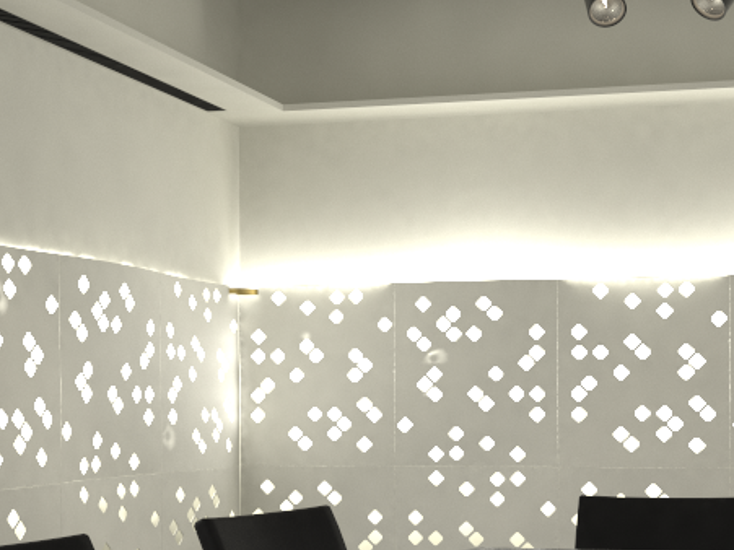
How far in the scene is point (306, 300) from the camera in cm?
531

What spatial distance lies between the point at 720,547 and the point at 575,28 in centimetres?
245

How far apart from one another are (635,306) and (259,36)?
178cm

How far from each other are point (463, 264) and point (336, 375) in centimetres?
61

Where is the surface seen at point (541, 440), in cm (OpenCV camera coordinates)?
(60, 57, 496)

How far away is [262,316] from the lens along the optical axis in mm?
5352

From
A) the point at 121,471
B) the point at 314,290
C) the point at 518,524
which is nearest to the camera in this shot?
the point at 121,471

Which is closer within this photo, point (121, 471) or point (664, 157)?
point (121, 471)

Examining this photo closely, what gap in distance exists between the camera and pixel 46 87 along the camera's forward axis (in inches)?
172

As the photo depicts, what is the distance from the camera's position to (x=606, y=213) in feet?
16.7

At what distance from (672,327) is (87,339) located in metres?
1.91

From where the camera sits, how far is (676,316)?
484 cm

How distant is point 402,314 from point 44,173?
4.58 ft

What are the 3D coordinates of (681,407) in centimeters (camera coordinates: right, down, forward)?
(106, 44, 479)

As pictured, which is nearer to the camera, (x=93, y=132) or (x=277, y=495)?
(x=93, y=132)

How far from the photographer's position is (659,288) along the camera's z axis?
5001 mm

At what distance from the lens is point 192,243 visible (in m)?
5.19

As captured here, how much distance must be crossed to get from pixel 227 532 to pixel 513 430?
225 centimetres

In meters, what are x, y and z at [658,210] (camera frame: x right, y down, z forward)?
(1.02, -0.23, 5.03)

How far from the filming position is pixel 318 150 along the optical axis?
548 centimetres

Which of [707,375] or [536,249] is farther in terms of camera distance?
[536,249]

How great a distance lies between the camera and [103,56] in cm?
452

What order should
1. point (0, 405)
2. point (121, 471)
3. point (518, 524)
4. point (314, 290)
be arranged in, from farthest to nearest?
point (314, 290)
point (518, 524)
point (121, 471)
point (0, 405)
